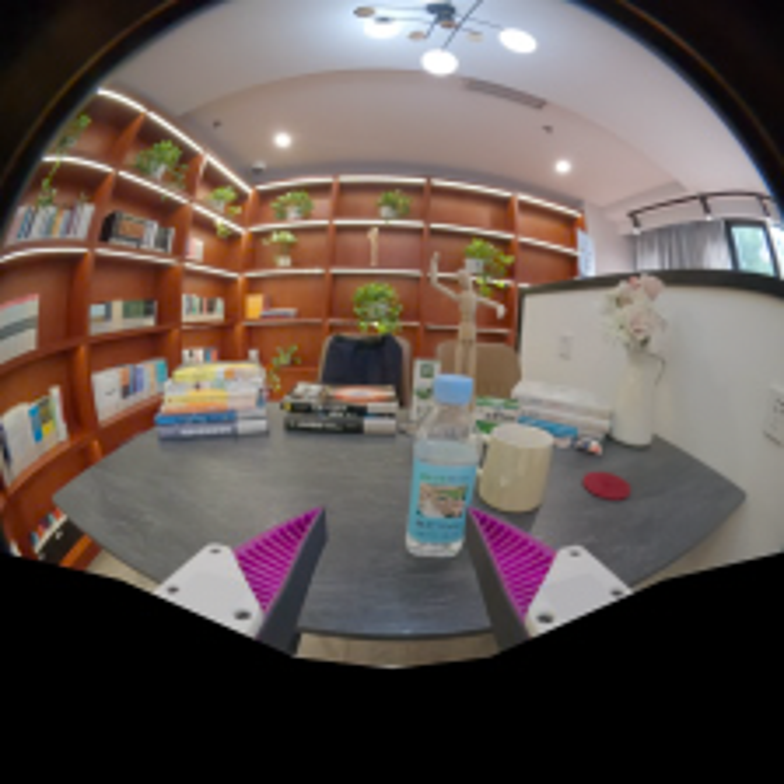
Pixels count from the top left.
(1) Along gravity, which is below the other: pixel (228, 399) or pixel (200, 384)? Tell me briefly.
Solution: Pixel (228, 399) is lower.
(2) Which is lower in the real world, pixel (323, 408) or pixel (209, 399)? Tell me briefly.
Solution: It's pixel (323, 408).
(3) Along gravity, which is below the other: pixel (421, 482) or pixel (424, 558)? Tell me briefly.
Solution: It's pixel (424, 558).
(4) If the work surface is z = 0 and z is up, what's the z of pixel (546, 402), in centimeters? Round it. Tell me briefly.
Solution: Its height is 7 centimeters.
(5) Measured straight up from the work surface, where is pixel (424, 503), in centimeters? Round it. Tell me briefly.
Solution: Its height is 6 centimeters.
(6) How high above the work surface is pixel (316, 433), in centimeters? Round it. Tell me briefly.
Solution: It's 0 centimeters up.
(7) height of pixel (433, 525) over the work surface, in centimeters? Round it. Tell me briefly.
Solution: It's 4 centimeters up.
